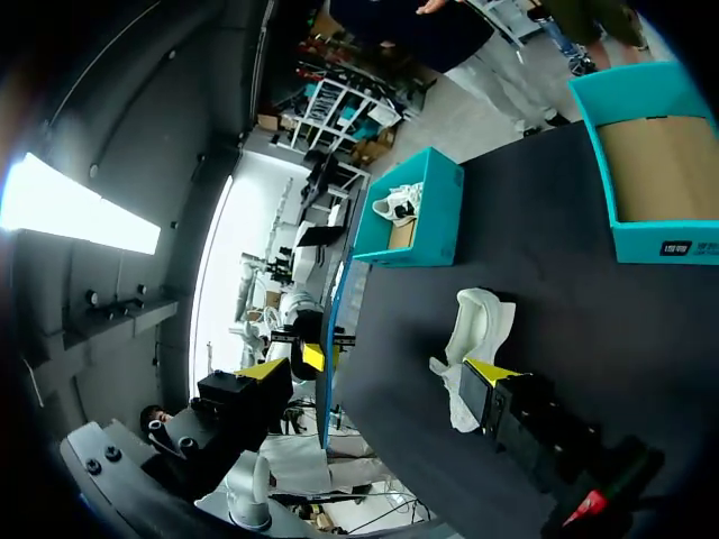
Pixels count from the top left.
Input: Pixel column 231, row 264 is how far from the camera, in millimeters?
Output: 4032
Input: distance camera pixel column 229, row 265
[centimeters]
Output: 401.7
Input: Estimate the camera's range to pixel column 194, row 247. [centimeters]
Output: 363.9
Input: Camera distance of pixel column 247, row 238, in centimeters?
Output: 414.9
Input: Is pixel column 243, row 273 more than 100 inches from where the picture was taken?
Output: no
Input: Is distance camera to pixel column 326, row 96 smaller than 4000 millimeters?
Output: yes
